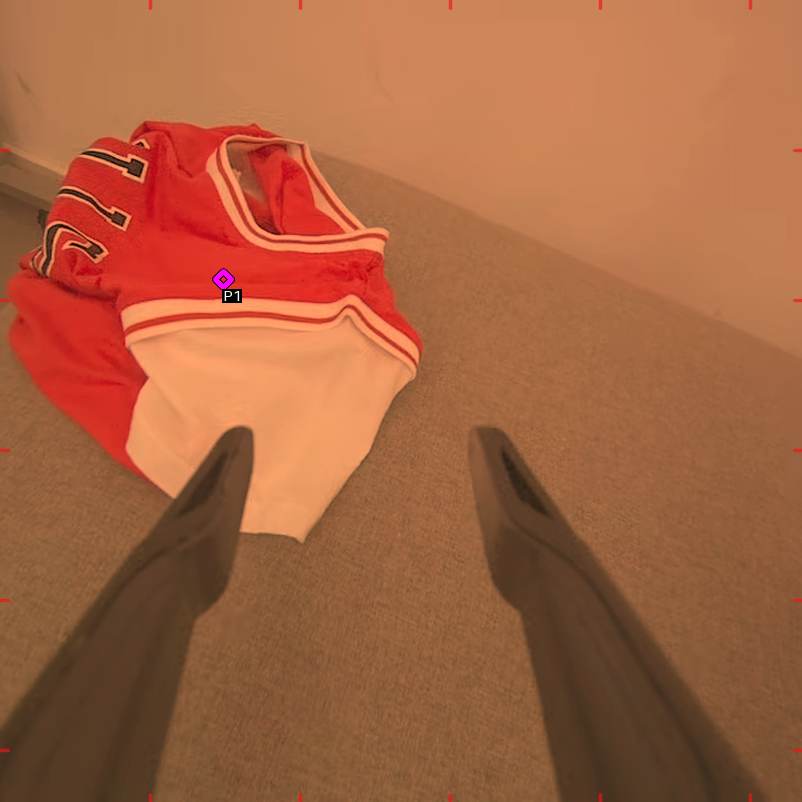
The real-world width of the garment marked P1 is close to 8 in.
